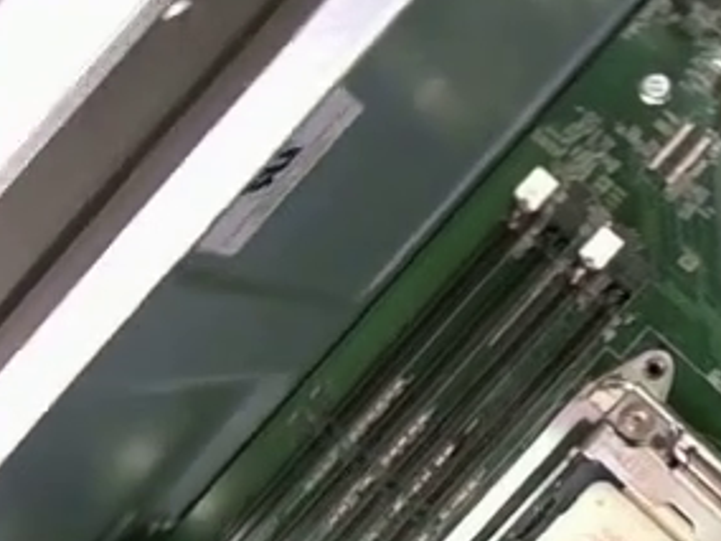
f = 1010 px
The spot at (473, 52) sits 18 cm from the camera.
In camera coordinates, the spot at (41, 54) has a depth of 30 cm.
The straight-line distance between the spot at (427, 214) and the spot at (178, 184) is 14 cm.
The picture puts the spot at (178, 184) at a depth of 11 cm.
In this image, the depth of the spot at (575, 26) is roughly 22 cm.
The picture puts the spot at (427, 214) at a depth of 24 cm.
